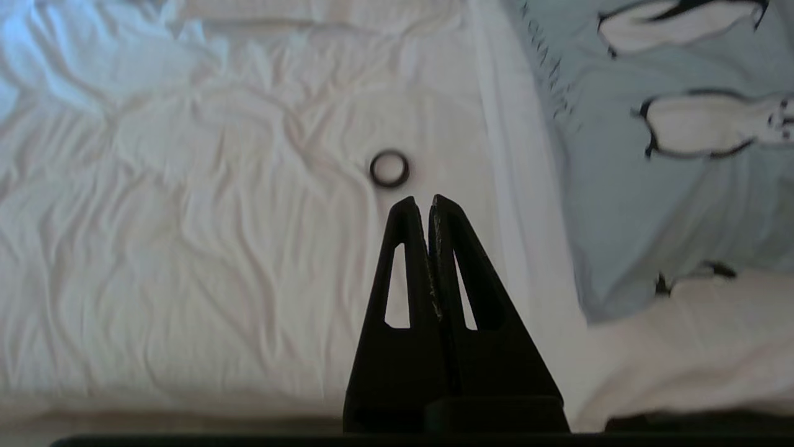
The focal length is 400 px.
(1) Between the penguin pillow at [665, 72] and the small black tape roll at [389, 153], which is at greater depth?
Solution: The small black tape roll, it's more distant.
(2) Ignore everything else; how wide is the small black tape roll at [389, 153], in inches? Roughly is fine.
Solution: 2 in wide.
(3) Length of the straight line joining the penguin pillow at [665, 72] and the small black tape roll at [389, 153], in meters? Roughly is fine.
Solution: Roughly 0.34 m.
